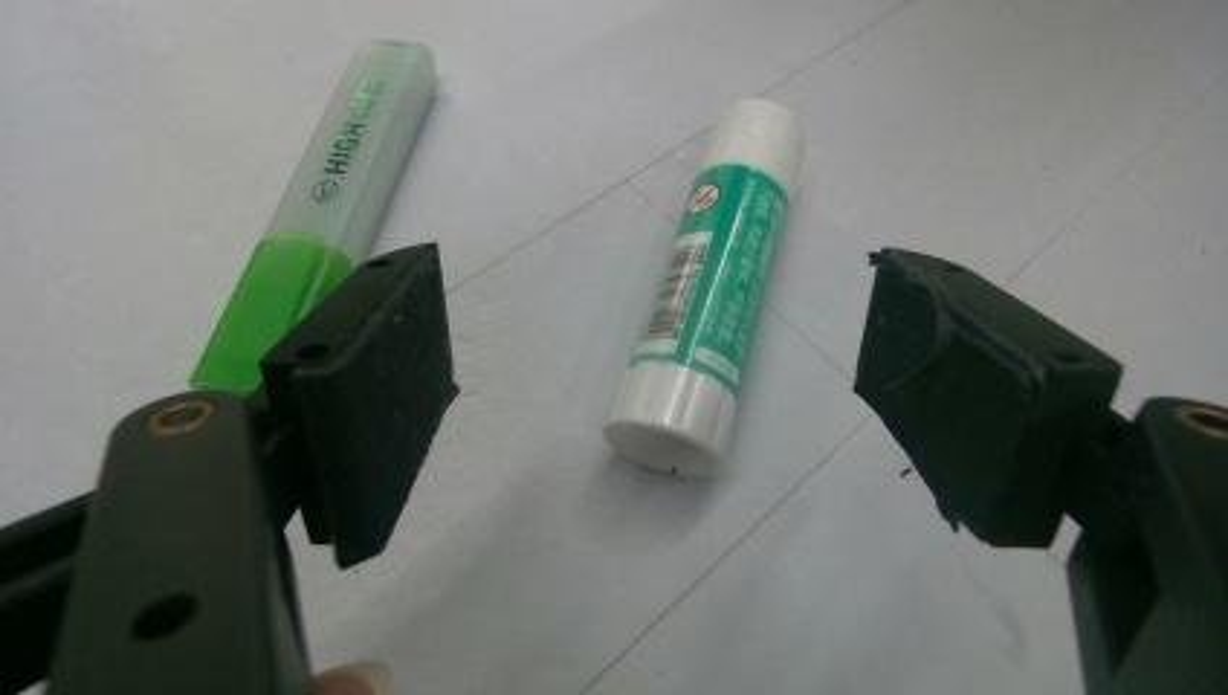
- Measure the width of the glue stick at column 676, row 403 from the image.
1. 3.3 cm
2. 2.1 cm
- 2. 2.1 cm
